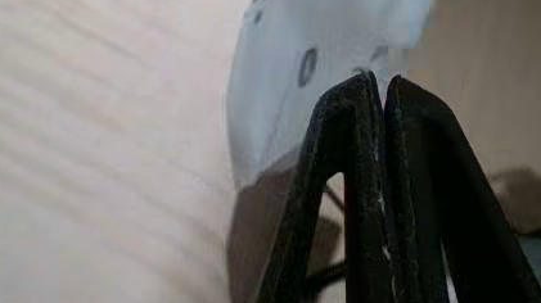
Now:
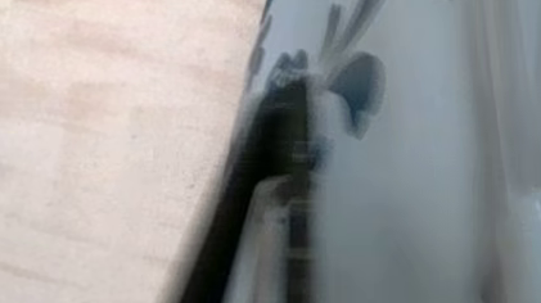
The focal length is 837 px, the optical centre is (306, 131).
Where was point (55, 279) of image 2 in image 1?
[145, 60]
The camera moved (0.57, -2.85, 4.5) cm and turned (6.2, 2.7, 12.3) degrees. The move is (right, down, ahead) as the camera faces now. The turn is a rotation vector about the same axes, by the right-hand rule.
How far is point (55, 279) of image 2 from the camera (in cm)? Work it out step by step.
In image 1: (145, 60)
Lens distortion: small
With the camera's turn undone = (145, 60) rotated by (-6.2, -2.7, -12.3) degrees = (102, 190)
Parallax in y = 190 - 279 = -89 px
Pixels from centre = 190 - 131 = 59 px
Depth = (focal length * move down - pixels from centre * move ahead) / parallax = (837 * (-2.85) - 59 * 4.5) / (-89) = (-2385.45 - 265.5) / (-89) = -2650.95 / (-89) = 29.8 cm
